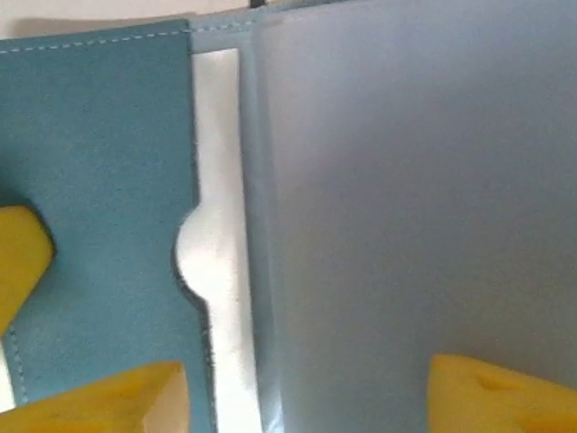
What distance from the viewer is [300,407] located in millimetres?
109

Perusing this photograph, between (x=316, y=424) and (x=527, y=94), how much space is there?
7.1 cm

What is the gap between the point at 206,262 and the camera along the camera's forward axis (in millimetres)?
126

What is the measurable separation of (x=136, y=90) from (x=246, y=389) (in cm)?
7.2

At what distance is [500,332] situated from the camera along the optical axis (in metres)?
0.09

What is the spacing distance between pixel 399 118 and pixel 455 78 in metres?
0.01

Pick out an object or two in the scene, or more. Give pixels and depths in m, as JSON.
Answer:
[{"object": "pocket notch", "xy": [213, 263], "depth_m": 0.125}]

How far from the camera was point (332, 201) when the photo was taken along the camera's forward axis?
9.8 centimetres

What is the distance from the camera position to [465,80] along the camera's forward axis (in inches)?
3.34

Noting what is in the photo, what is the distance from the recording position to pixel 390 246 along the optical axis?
9.5cm

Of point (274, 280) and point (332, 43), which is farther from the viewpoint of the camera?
point (274, 280)

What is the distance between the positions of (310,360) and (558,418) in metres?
0.05

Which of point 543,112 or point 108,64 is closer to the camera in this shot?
point 543,112

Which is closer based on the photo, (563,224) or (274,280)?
(563,224)

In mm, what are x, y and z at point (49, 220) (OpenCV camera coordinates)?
(-59, 1, 134)

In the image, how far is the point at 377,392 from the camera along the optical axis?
0.10m

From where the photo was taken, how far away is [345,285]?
10.0cm

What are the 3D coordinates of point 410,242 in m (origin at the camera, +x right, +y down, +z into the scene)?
(0.021, 0.004, 0.094)
